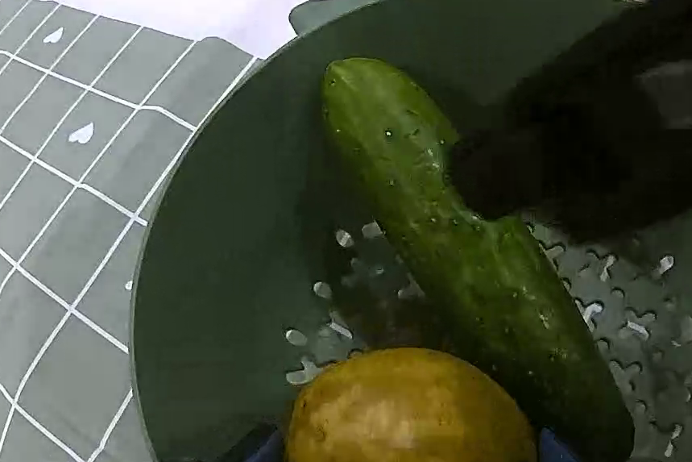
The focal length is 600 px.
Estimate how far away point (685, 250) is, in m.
0.200
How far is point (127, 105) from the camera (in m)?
0.271
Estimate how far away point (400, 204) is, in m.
0.169
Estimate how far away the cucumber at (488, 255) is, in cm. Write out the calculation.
Actual size ≈ 3.5 cm
Opposite edges: (425, 294), (529, 231)
Apparent size = √((529 - 425)² + (294 - 231)²) = 122 px
Distance from the camera = focal length × actual size / apparent size = 600 × 3.5 / 122 = 17.2 cm
